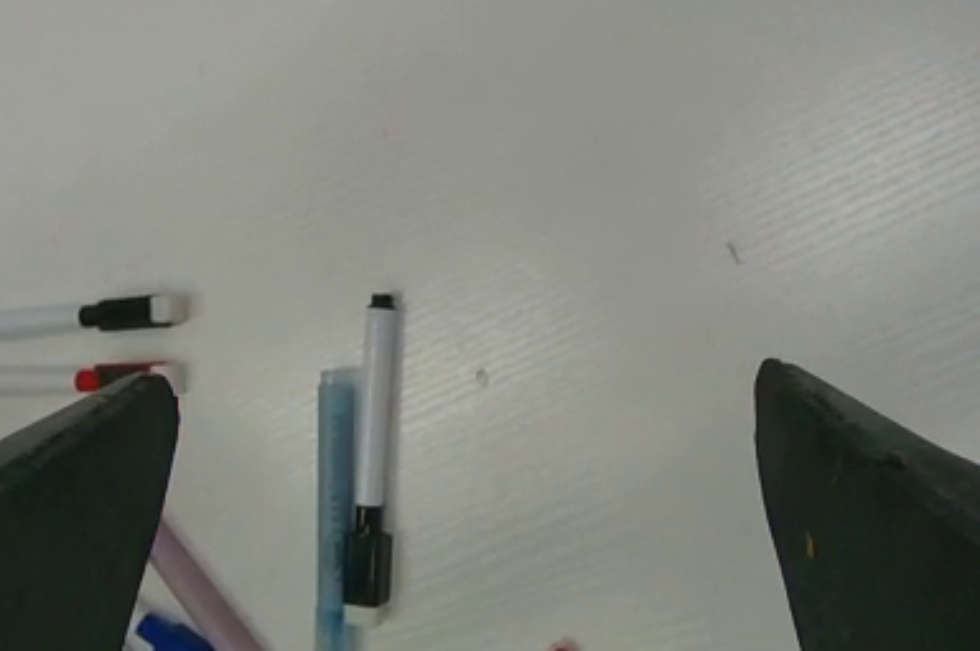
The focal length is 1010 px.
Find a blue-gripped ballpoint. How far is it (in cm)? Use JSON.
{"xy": [334, 395], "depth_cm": 34.2}
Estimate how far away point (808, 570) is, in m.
0.12
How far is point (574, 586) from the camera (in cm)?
32.1
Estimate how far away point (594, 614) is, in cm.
31.9
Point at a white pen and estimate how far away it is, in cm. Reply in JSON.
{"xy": [370, 545], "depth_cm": 33.2}
